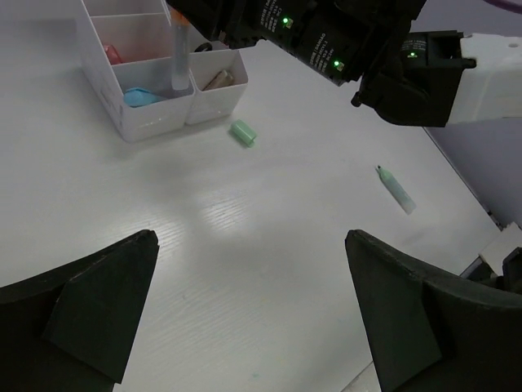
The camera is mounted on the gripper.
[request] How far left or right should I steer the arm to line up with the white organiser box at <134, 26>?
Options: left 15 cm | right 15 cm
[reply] left 15 cm
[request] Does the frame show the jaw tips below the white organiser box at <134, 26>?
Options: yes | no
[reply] yes
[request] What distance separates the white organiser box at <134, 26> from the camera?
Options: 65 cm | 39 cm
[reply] 39 cm
